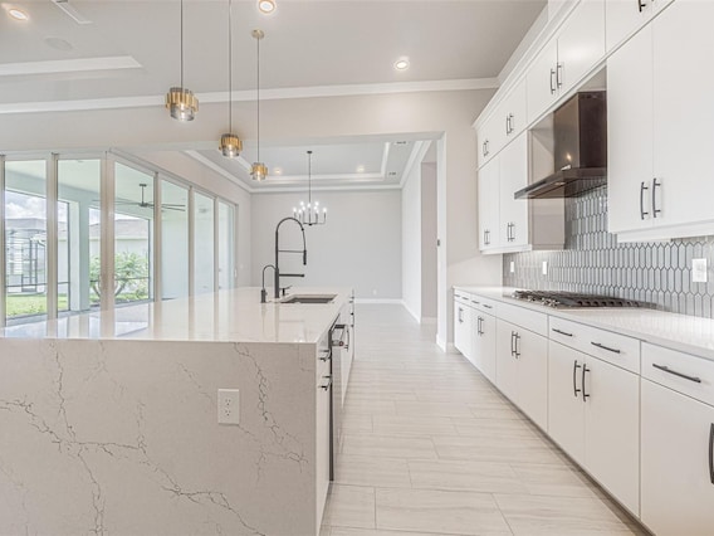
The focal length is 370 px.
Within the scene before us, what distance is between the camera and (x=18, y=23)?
325 cm

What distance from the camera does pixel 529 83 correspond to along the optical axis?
3116mm

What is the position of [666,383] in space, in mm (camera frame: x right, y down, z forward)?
(1114, 415, 1388)

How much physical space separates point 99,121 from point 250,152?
9.25ft

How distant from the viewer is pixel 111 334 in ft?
4.56

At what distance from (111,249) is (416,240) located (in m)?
5.25

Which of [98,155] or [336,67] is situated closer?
[336,67]

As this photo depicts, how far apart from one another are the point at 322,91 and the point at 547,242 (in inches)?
123

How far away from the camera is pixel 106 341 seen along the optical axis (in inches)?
51.6

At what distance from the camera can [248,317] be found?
182cm

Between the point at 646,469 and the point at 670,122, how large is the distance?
1.48 meters

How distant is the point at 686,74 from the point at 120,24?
4186mm

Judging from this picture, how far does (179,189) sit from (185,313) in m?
5.60

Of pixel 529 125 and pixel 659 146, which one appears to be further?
pixel 529 125

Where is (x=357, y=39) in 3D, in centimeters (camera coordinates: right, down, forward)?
(0, -222, 359)

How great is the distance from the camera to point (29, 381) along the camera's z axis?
1330mm

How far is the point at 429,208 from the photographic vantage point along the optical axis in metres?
6.90

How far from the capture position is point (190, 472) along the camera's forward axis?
4.34 ft

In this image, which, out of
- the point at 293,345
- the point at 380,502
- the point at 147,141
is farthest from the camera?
the point at 147,141

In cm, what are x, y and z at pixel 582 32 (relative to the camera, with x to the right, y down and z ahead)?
(140, -147, 238)

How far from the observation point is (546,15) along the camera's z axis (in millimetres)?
3313

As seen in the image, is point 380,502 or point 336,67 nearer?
point 380,502

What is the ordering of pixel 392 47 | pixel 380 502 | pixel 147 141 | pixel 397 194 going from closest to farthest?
pixel 380 502 → pixel 392 47 → pixel 147 141 → pixel 397 194
